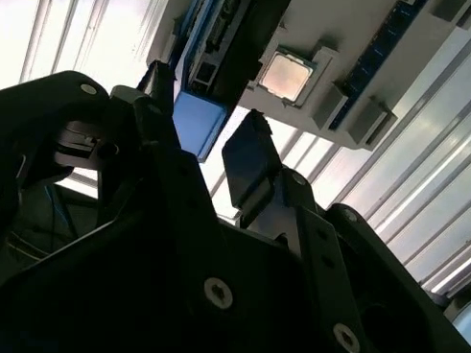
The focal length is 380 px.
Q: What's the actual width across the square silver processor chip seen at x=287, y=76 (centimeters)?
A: 3.2 centimeters
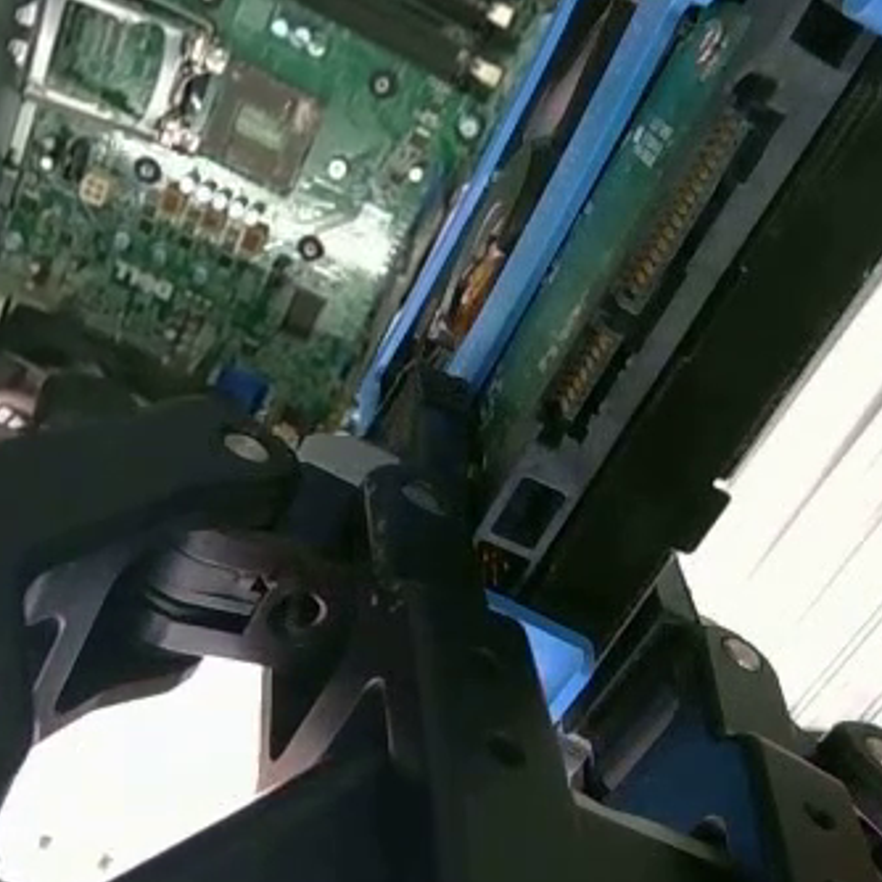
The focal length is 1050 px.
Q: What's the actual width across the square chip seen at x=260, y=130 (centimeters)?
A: 4.2 centimeters
